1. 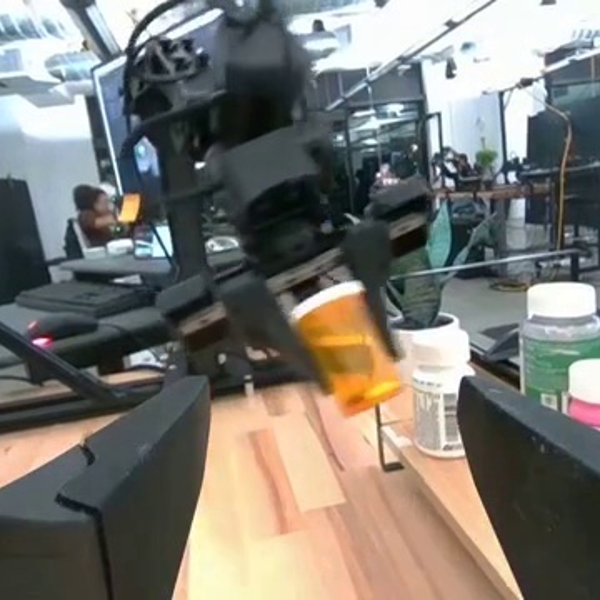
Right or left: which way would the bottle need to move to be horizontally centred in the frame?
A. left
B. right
A
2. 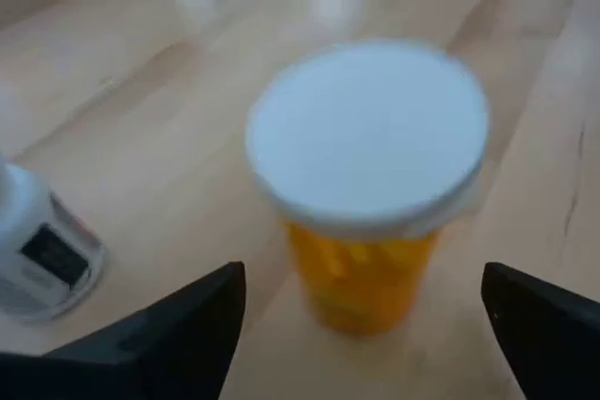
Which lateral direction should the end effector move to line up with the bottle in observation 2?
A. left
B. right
A
